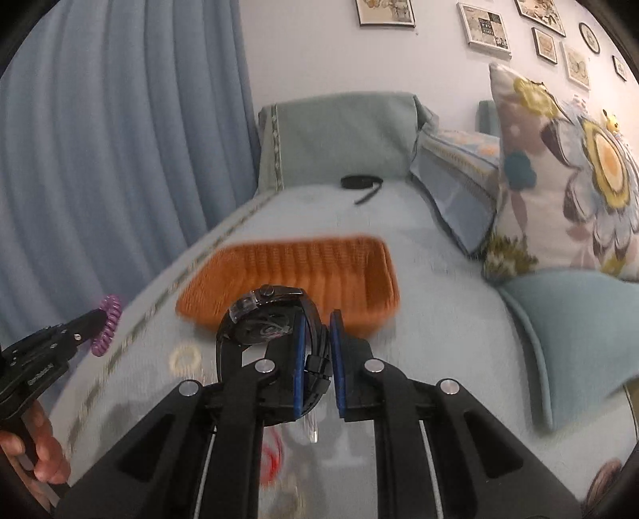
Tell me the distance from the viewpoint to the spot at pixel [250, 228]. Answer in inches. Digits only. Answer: 27.5
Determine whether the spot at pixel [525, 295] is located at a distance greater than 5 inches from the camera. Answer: yes
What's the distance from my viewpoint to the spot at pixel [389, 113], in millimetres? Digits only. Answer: 956
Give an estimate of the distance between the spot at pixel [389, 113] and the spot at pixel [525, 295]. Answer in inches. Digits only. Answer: 39.3
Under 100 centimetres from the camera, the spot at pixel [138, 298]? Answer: yes
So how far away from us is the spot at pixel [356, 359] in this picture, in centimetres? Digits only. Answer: 8.0
